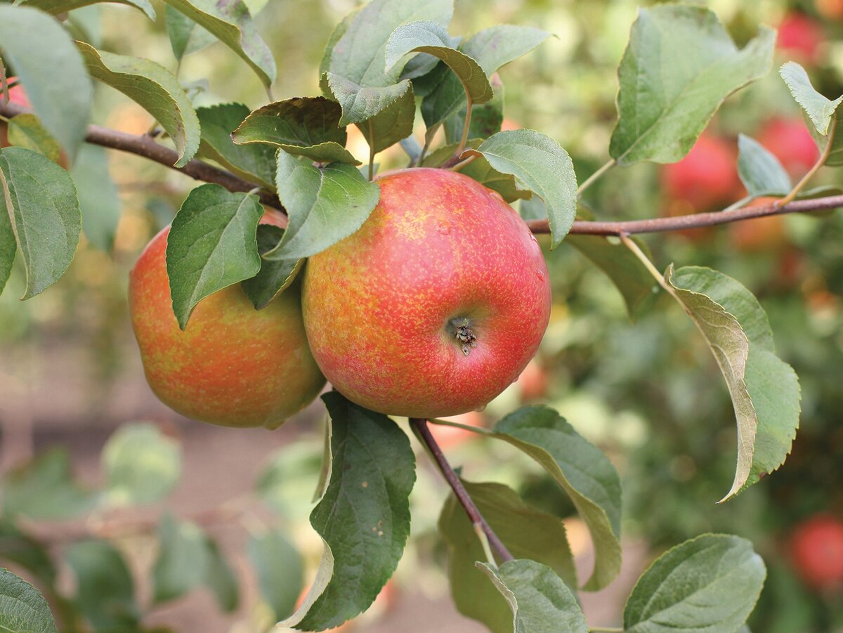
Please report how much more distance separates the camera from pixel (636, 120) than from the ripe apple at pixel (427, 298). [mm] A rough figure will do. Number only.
82

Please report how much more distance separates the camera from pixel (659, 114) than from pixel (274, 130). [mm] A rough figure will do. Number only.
68

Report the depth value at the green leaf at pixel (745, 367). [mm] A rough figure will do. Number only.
391

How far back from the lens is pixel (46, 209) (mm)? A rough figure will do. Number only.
369

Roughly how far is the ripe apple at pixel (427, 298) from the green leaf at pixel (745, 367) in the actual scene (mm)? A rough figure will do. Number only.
103

